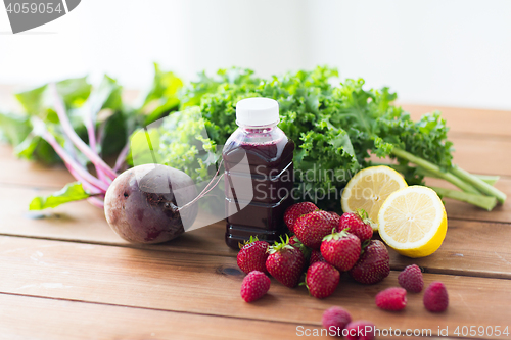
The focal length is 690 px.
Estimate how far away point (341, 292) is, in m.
0.587
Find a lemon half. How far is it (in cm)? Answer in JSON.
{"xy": [413, 222], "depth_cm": 61.4}
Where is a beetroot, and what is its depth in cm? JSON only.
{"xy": [150, 203], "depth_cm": 62.9}
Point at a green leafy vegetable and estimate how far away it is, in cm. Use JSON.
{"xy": [328, 129], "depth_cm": 66.6}
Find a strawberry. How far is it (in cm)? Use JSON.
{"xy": [285, 262], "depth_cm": 58.0}
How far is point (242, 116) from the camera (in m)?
0.590
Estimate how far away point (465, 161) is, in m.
0.813
